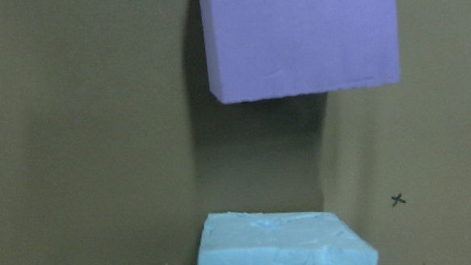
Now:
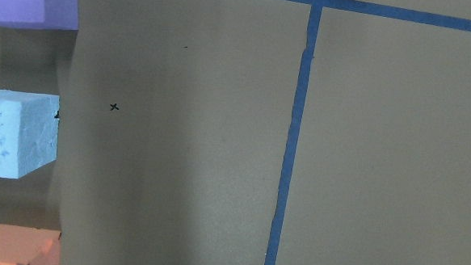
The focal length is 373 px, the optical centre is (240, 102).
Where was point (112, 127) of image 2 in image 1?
[397, 234]
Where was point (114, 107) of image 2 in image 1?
[398, 199]
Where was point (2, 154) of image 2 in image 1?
out of view
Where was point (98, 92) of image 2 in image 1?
[372, 180]
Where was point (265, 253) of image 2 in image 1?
out of view
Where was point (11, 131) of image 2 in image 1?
out of view
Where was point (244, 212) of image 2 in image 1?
out of view
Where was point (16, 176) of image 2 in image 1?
out of view
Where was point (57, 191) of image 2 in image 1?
out of view
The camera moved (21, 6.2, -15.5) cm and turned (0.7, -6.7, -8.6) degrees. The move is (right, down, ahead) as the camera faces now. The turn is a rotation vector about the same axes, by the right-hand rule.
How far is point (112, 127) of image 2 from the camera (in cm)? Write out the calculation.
Same point in image 1: (397, 234)
Lens distortion: small
With the camera's turn undone = (397, 234) rotated by (-0.7, 6.7, 8.6) degrees = (428, 273)
Parallax in x = 428 − 112 = 316 px
Pixels from centre = 428 − 240 = 188 px
Depth = (focal length × move right − pixels from centre × move ahead) / parallax = (373 × 21 − 188 × (-15.5)) / 316 = (7833 − (-2914)) / 316 = 10747 / 316 = 34.0 cm
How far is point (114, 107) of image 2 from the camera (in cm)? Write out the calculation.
Same point in image 1: (398, 199)
Lens distortion: small
With the camera's turn undone = (398, 199) rotated by (-0.7, 6.7, 8.6) degrees = (435, 237)
Parallax in x = 435 − 114 = 321 px
Pixels from centre = 435 − 240 = 195 px
Depth = (focal length × move right − pixels from centre × move ahead) / parallax = (373 × 21 − 195 × (-15.5)) / 321 = (7833 − (-3022.5)) / 321 = 10855.5 / 321 = 33.8 cm
